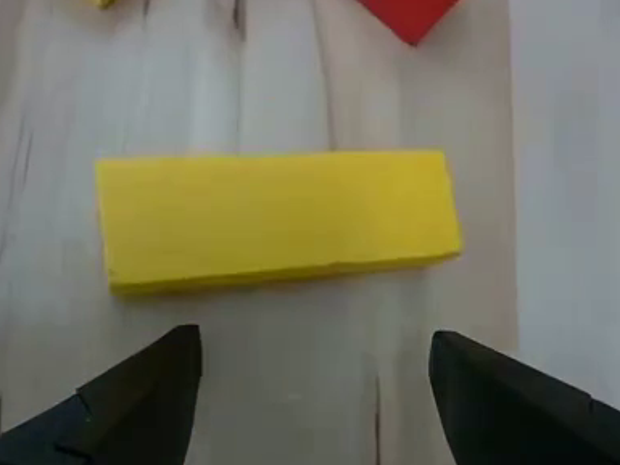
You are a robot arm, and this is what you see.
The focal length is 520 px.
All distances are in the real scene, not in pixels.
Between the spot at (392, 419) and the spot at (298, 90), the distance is 3.2 in.
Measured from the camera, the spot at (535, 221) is 5.8 in away.
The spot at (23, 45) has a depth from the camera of 4.2 in.
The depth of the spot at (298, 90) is 5.0 in.
